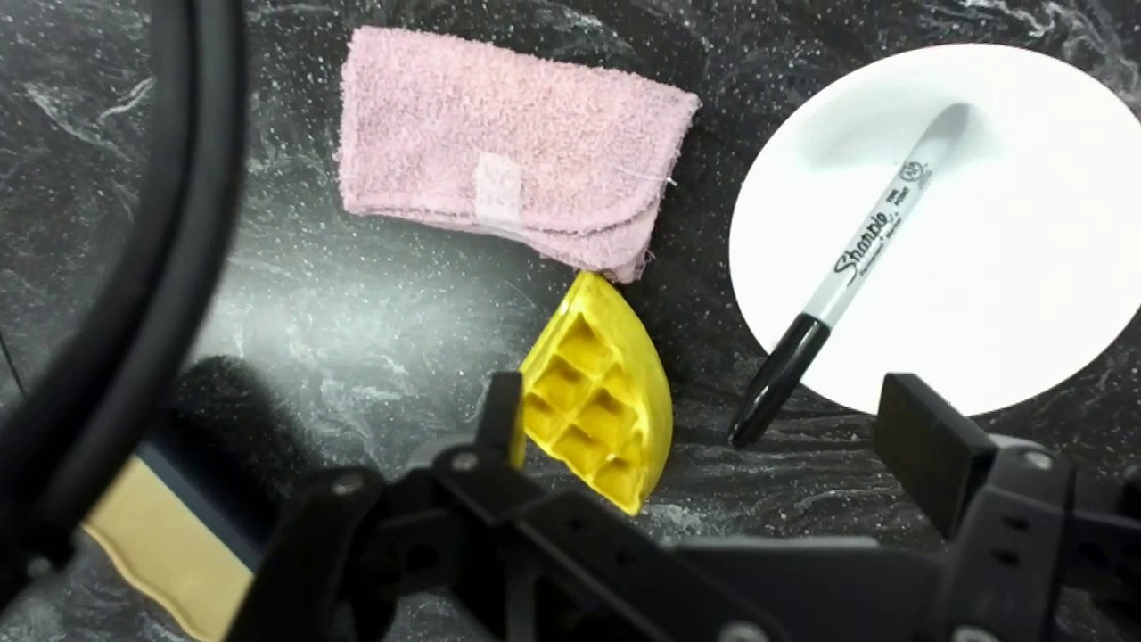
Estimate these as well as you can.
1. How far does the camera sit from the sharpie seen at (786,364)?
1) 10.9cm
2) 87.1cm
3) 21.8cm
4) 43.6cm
3
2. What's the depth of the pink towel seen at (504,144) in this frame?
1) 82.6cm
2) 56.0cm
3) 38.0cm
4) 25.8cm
4
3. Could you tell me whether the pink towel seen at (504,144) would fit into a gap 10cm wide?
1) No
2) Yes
2
